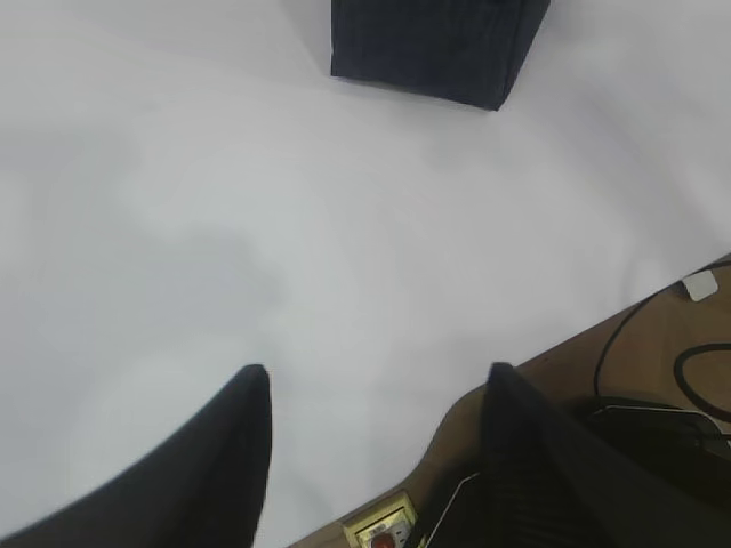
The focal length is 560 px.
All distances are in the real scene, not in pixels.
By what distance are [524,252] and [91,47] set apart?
0.339 meters

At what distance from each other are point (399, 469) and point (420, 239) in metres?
0.140

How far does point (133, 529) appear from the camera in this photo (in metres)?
0.064

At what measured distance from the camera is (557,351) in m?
0.339

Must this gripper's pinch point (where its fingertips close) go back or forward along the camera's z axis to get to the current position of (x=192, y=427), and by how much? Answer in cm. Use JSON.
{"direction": "back", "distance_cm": 3.0}

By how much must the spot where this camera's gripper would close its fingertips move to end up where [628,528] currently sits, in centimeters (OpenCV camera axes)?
(2.7, -0.1, -5.6)

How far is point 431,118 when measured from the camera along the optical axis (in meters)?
0.393

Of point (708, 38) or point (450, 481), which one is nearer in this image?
point (450, 481)

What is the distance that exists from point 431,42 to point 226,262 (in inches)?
7.41

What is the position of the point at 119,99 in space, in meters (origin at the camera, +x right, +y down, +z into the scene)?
(-0.172, -0.109, 0.397)

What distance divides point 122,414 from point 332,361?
0.123 metres

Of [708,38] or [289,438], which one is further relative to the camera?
[708,38]

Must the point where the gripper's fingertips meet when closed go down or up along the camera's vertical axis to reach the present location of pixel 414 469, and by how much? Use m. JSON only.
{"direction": "down", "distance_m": 0.088}

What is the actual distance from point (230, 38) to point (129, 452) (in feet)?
0.949

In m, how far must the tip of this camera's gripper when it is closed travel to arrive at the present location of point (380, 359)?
0.218

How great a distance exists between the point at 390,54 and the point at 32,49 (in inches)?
10.30

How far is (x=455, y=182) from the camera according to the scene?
377mm

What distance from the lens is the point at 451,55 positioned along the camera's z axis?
0.360 metres

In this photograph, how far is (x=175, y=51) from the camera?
0.411m

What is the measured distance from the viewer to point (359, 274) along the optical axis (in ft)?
1.162

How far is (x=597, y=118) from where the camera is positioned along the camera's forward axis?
39.3 cm

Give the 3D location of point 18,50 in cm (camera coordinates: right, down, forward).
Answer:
(-25.1, -14.8, 41.0)

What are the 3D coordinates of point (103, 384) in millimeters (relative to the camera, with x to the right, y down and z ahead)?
(-153, 75, 331)

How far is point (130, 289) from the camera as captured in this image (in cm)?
35.0
